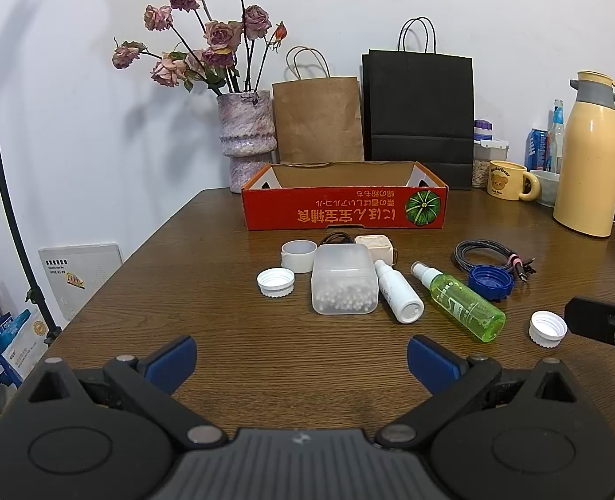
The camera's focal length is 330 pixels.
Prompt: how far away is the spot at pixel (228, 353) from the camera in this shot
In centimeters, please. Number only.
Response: 28.4

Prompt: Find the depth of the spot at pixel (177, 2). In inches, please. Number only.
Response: 18.3

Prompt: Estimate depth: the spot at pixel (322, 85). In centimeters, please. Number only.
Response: 72.2

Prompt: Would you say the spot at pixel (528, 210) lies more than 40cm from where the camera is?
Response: Yes.

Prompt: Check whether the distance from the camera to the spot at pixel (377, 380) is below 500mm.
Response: Yes.

